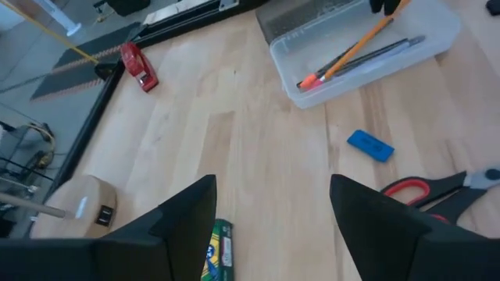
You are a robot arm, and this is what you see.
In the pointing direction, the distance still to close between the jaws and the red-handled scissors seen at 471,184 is 105 mm.
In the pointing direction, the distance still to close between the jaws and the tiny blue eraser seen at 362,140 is 180 mm.
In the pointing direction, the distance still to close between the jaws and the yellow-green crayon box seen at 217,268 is 103 mm.
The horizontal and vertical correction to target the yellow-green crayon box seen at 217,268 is 46 mm to the left and 156 mm down.
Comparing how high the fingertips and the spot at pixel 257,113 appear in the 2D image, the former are lower.
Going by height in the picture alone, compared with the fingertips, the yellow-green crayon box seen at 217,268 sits lower.
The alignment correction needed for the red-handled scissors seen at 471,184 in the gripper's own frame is 189 mm to the right and 58 mm down.
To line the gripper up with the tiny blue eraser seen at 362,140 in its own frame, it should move 117 mm to the right and 41 mm down.
